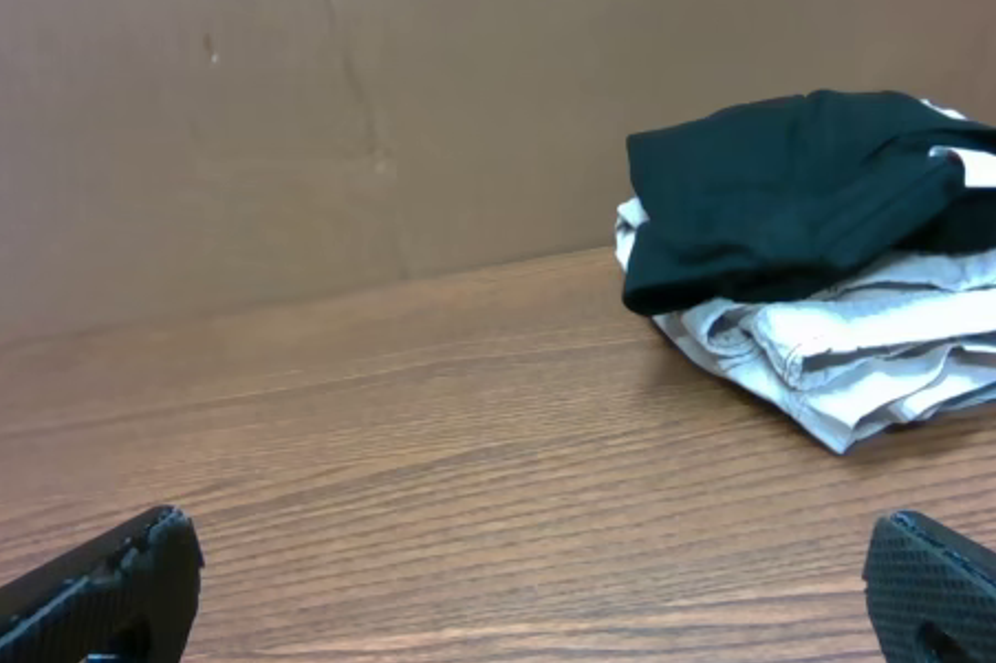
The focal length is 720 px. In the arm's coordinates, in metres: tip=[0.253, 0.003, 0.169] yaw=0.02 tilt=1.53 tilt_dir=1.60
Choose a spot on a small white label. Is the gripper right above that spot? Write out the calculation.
Small white label: at (990, 175)
Spot straight below the gripper: below the image
Error right in the image ≈ 0.204 m
Error up in the image ≈ 0.252 m
Image right, in the arm's axes = (cos(yaw), sin(yaw)) = (cos(0.02), sin(0.02)) = (1.000, 0.020)
Image up, in the arm's axes = (-sin(yaw), cos(yaw)) = (-0.020, 1.000)
Move = error right × image right + error up × image up = 0.204 × (1.000, 0.020) + 0.252 × (-0.020, 1.000) = (0.199, 0.256) m
Goal = tip + move = (0.253, 0.003) + (0.199, 0.256) = (0.452, 0.259) m
Distance to move = √(0.199² + 0.256²) = 0.324 m
Lined up (within 0.02 m)? 0.324 ≥ 0.02, so no
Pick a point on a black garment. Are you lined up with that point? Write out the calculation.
Black garment: at (789, 186)
Spot straight below the gripper: below the image
Error right in the image ≈ 0.132 m
Error up in the image ≈ 0.320 m
Image right, in the arm's axes = (cos(yaw), sin(yaw)) = (cos(0.02), sin(0.02)) = (1.000, 0.020)
Image up, in the arm's axes = (-sin(yaw), cos(yaw)) = (-0.020, 1.000)
Move = error right × image right + error up × image up = 0.132 × (1.000, 0.020) + 0.320 × (-0.020, 1.000) = (0.126, 0.323) m
Goal = tip + move = (0.253, 0.003) + (0.126, 0.323) = (0.379, 0.326) m
Distance to move = √(0.126² + 0.323²) = 0.347 m
Lined up (within 0.02 m)? 0.347 ≥ 0.02, so no
